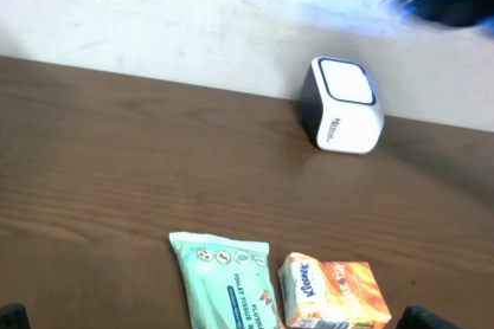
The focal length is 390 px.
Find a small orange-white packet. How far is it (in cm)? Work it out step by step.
Pixel: (334, 302)
Endpoints: (282, 288), (384, 300)
Size in pixels = sqrt((384 - 282)^2 + (300 - 288)^2) = 103 px
Actual size ≈ 7.5 cm
Depth = focal length * actual size / size in pixels = 390 * 7.5 / 103 = 28.4 cm
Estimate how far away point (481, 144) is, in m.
0.626
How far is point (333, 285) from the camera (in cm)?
28.3
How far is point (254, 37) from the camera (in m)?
0.563
